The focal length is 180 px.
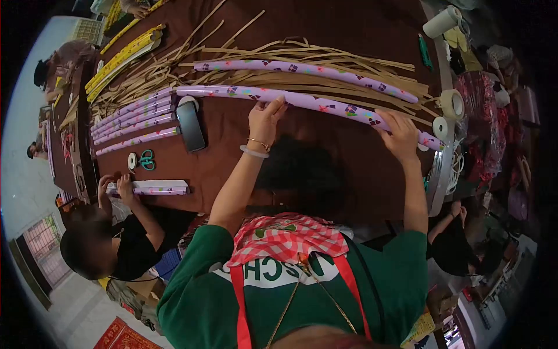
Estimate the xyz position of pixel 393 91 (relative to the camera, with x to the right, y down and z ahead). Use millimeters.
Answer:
(353, -255, 390)

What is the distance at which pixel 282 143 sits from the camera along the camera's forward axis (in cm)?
52.0

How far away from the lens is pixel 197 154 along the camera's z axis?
1.874 ft

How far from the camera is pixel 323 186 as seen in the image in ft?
1.895

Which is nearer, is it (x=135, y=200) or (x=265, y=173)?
(x=265, y=173)

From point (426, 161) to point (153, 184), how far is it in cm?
120.5

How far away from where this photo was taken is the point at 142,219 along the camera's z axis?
659 millimetres

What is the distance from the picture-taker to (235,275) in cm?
21.4

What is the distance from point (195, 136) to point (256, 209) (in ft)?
1.047

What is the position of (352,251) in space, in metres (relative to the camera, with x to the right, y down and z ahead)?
(0.128, 0.118, 0.250)

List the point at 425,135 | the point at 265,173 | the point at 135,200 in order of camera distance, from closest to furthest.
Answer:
the point at 425,135 → the point at 265,173 → the point at 135,200

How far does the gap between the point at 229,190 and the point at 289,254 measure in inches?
7.02

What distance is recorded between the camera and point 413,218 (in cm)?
31.5

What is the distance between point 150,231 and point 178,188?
31.3 cm

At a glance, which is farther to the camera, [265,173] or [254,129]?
[265,173]

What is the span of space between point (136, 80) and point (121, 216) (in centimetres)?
229.6

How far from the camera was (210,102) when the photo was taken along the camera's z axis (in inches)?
20.34

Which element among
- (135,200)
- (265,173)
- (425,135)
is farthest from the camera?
(135,200)

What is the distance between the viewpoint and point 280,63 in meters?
0.417

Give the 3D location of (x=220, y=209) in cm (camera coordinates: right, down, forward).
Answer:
(-11.3, 6.8, 36.4)

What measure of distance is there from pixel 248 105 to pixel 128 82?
61.0 cm

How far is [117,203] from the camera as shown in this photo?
1.981m

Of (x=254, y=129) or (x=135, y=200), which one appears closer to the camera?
(x=254, y=129)
